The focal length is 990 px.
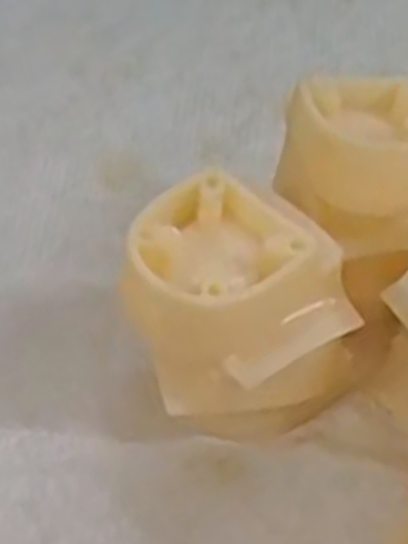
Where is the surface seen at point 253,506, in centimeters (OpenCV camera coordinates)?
(1.5, 7.4, 31.6)

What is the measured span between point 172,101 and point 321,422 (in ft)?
0.607

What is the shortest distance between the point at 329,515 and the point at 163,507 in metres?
0.051

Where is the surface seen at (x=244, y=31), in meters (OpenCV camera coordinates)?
(0.020, -0.118, 0.490)

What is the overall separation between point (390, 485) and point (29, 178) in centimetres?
19.9

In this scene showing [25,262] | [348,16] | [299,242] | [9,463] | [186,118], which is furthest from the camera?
[348,16]

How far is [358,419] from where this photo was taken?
341 millimetres

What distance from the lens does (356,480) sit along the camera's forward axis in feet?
1.059

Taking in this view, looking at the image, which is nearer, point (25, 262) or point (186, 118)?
point (25, 262)

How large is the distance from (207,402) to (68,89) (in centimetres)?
21.4

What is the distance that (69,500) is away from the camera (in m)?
0.313

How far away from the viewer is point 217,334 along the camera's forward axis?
28.3 centimetres

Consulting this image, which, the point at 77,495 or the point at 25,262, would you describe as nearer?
the point at 77,495

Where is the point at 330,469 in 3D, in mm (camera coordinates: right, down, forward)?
(40, 64, 326)

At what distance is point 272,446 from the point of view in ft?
1.085

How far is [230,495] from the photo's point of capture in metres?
0.319

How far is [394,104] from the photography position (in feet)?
1.110

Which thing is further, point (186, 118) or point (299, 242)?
point (186, 118)

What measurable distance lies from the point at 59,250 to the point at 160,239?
110 mm

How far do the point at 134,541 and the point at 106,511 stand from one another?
0.045 feet

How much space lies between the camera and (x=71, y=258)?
1.267 feet

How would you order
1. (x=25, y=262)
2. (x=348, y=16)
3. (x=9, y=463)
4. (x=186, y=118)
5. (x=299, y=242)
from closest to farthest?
(x=299, y=242)
(x=9, y=463)
(x=25, y=262)
(x=186, y=118)
(x=348, y=16)

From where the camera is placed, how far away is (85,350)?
1.145 ft
